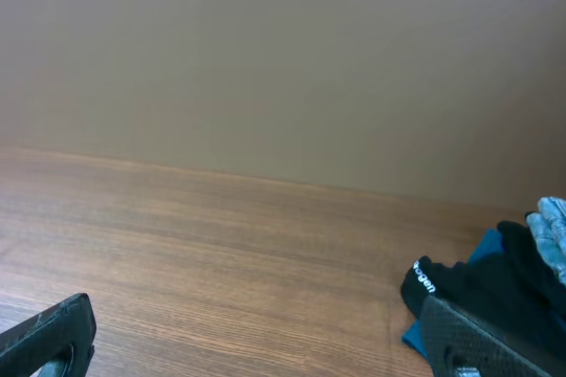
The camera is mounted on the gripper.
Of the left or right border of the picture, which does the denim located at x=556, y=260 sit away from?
left
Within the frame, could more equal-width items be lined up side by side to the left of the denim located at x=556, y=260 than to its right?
yes
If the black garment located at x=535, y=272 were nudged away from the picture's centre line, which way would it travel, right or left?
right
